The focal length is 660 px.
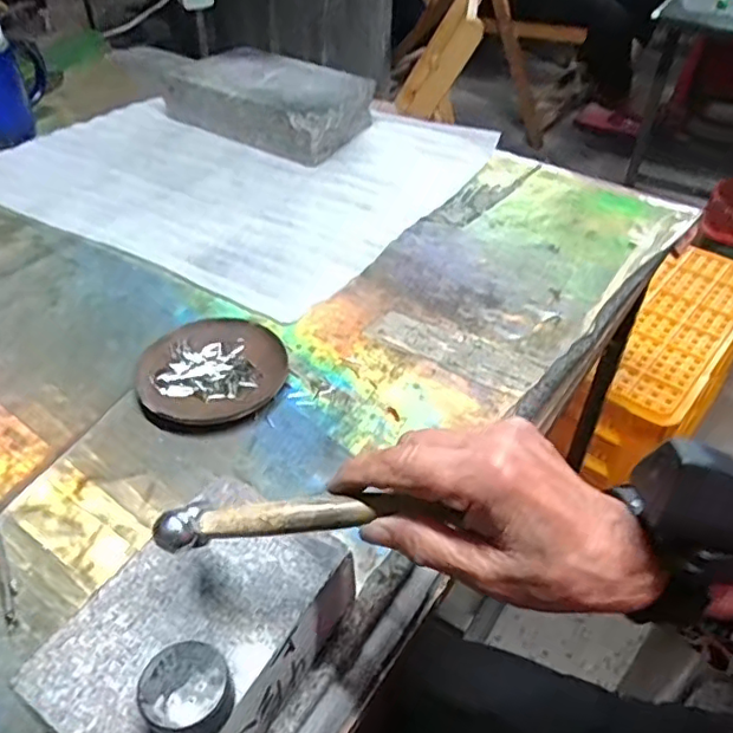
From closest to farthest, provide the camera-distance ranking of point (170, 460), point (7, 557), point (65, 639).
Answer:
point (65, 639)
point (7, 557)
point (170, 460)

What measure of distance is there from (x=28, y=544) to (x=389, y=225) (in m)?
0.457

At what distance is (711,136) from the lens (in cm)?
222.5

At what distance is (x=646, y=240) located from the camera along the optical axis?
69.5cm

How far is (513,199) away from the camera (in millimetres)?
766

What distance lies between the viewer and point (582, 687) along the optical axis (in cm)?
46.9

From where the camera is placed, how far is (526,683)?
470 millimetres

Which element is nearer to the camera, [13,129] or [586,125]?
[13,129]

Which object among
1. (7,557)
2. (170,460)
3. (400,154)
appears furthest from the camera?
(400,154)

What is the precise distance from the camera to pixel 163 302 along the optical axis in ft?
2.011

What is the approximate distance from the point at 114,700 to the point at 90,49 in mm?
1110

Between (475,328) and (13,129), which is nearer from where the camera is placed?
(475,328)

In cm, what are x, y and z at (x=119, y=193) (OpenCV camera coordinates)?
(-27.4, -19.2, 75.8)

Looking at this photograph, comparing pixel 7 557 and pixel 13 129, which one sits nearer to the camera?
pixel 7 557

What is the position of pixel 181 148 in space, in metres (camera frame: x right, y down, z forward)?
(-0.226, -0.266, 0.835)

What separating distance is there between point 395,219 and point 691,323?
629 mm

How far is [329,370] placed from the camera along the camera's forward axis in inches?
21.24

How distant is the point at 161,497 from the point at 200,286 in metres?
0.246

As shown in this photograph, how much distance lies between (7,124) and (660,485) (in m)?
0.876

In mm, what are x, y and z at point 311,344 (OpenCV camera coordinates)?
(-46, -18, 561)

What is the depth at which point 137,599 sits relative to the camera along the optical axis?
32.6 cm

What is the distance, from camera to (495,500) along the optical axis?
0.812ft

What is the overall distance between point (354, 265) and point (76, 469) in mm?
316
